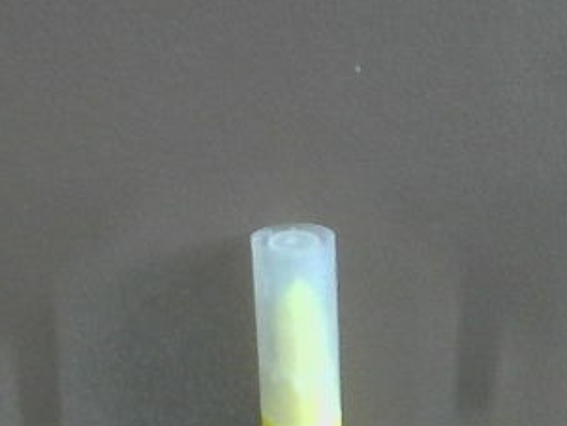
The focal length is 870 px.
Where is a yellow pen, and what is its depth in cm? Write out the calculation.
Pixel: (291, 256)
Edges: (262, 392), (339, 389)
Span in the image = sqrt((339 - 262)^2 + (392 - 389)^2) = 77 px
Physical span: about 1.5 cm
Distance from the camera = focal length * physical span / span in the image = 870 * 1.5 / 77 = 16.9 cm
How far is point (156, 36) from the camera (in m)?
0.16
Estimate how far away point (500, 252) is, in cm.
17.2
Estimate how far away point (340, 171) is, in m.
0.17
